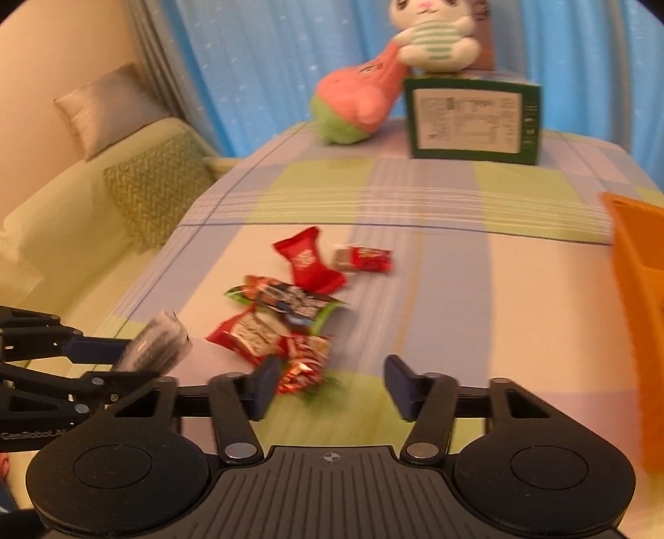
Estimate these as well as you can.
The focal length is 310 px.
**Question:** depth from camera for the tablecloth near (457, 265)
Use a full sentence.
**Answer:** From the viewpoint of this photo, the tablecloth near (457, 265) is 26.9 centimeters away.

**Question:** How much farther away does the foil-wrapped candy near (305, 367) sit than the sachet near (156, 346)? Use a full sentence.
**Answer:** The depth of the foil-wrapped candy near (305, 367) minus the depth of the sachet near (156, 346) comes out to 2.7 centimeters.

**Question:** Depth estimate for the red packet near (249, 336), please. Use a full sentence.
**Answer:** The camera sees the red packet near (249, 336) at a depth of 22.0 centimeters.

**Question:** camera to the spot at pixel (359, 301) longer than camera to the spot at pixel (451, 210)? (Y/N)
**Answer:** N

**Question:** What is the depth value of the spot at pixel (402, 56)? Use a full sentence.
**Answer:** The scene depth at the spot at pixel (402, 56) is 33.8 centimeters.

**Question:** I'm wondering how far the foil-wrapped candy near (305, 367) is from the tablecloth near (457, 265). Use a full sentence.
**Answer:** The distance of the tablecloth near (457, 265) from the foil-wrapped candy near (305, 367) is about 16.6 centimeters.

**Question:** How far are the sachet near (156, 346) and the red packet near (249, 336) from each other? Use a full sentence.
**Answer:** The direct distance between the sachet near (156, 346) and the red packet near (249, 336) works out to 7.1 centimeters.

